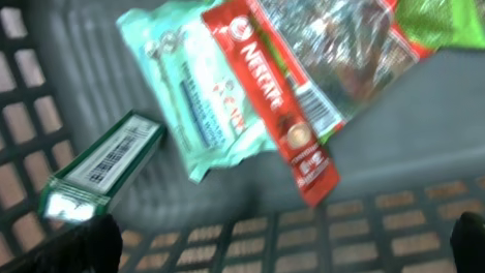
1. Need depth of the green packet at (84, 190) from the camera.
~0.179 metres
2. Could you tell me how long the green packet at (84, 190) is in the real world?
~0.096 metres
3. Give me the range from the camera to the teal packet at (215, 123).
~0.231 metres
